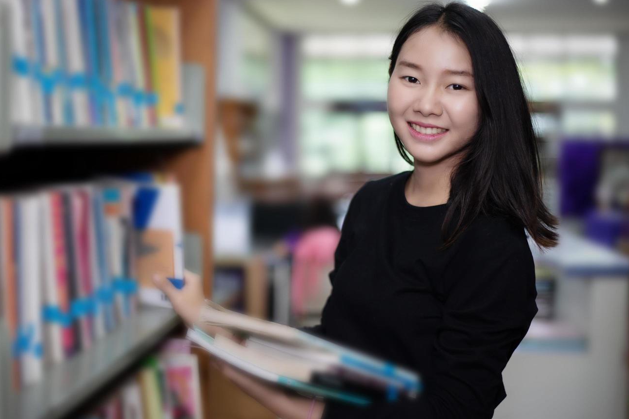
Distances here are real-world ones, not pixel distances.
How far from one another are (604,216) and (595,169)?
1.18 feet

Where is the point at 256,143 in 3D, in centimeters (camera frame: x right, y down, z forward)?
(-69, -80, 803)

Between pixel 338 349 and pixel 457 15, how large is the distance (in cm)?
55

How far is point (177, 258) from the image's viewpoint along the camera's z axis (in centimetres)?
113

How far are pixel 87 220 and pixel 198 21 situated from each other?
806 millimetres

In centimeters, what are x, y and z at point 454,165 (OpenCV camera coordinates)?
(22, -7, 104)

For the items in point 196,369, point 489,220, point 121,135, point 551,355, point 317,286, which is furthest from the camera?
point 317,286

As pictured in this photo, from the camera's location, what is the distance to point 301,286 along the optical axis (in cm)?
419

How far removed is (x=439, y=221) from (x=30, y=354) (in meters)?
0.73

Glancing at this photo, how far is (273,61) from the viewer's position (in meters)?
9.92

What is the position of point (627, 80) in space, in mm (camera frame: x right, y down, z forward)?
(4521, -1866, 9732)

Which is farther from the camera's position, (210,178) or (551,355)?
(551,355)

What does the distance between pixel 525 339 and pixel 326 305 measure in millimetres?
1703

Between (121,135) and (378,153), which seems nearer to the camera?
(121,135)

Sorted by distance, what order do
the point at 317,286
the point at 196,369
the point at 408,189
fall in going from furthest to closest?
the point at 317,286 > the point at 196,369 > the point at 408,189

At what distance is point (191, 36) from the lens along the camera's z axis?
1925 mm

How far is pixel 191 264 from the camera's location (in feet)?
6.24

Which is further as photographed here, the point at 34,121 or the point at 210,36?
the point at 210,36

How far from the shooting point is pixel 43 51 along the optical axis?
3.97 ft

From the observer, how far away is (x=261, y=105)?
27.7 ft

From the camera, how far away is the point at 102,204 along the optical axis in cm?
143

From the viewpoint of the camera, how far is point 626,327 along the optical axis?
106 inches

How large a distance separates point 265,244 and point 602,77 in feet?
23.2
